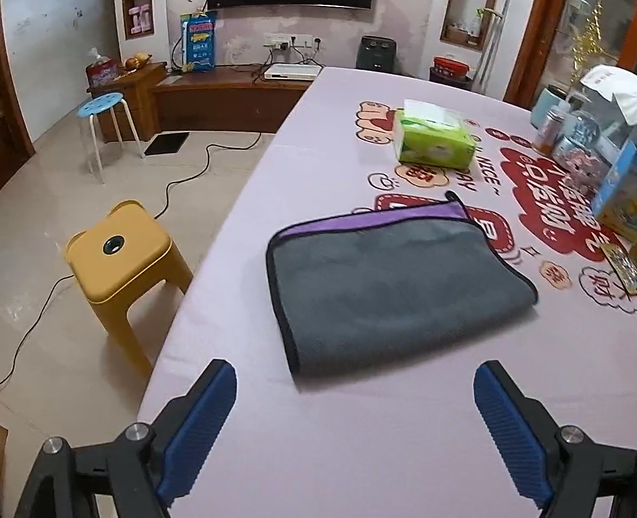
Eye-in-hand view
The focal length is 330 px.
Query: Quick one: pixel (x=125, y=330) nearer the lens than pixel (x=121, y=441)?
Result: no
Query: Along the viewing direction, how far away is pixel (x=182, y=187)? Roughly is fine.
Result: Pixel (x=182, y=187) sits about 67 inches away.
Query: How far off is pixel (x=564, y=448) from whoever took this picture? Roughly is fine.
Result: It's roughly 2 inches from the lens.
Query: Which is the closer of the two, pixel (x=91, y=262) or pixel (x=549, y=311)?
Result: I'd say pixel (x=549, y=311).
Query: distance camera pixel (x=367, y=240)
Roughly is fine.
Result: Approximately 16 inches.
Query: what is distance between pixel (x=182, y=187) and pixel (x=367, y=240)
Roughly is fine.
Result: ~62 inches
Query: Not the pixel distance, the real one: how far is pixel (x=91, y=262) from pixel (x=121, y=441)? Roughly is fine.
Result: Approximately 36 inches.
